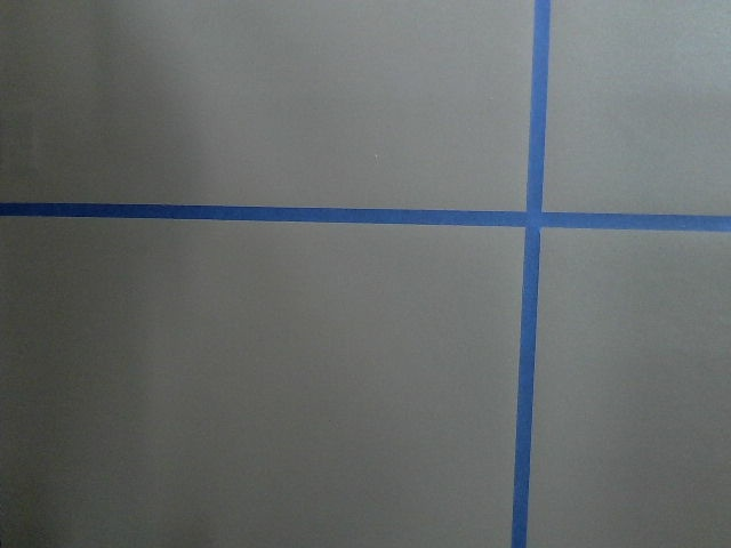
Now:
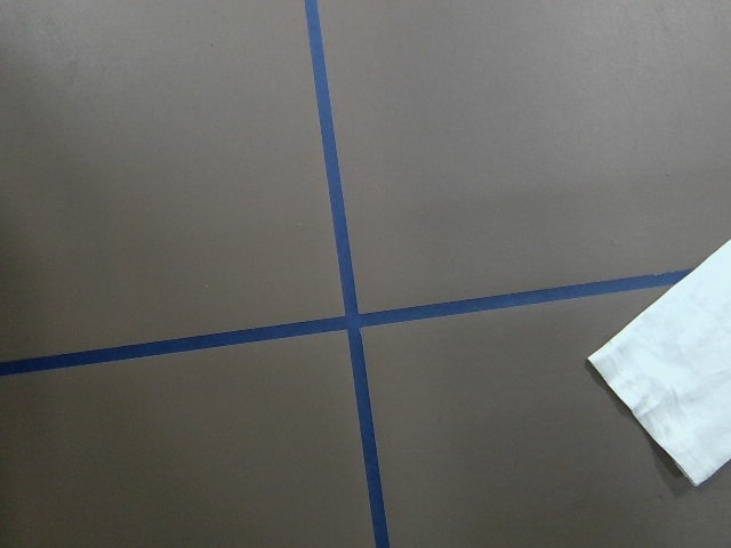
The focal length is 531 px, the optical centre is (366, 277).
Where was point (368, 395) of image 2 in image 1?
[536, 303]
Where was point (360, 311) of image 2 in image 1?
[544, 208]
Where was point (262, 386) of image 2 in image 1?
[420, 273]
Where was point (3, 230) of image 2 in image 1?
[170, 63]
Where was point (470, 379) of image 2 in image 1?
[658, 306]
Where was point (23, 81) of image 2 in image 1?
out of view
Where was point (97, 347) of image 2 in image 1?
[253, 204]
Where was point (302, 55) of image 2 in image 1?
out of view
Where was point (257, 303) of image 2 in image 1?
[428, 182]
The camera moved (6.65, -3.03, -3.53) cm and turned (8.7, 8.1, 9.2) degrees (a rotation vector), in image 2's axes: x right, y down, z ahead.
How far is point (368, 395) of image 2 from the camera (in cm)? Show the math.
In image 1: (536, 303)
Lens distortion: small
Corrected for the turn = (536, 303) rotated by (-8.7, -8.1, -9.2) degrees = (467, 361)
Shift in x = 467 - 368 = 99 px
Pixels from centre = 467 - 366 = 101 px
Depth = (focal length · move right - pixels from centre · move ahead) / shift = (531 · 6.65 - 101 · (-3.53)) / 99 = (3531.15 - (-356.53)) / 99 = 3887.68 / 99 = 39.3 cm
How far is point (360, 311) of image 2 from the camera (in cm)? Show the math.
In image 1: (544, 208)
Lens distortion: small
Corrected for the turn = (544, 208) rotated by (-8.7, -8.1, -9.2) degrees = (456, 269)
Shift in x = 456 - 360 = 96 px
Pixels from centre = 456 - 366 = 90 px
Depth = (focal length · move right - pixels from centre · move ahead) / shift = (531 · 6.65 - 90 · (-3.53)) / 96 = (3531.15 - (-317.7)) / 96 = 3848.85 / 96 = 40.1 cm
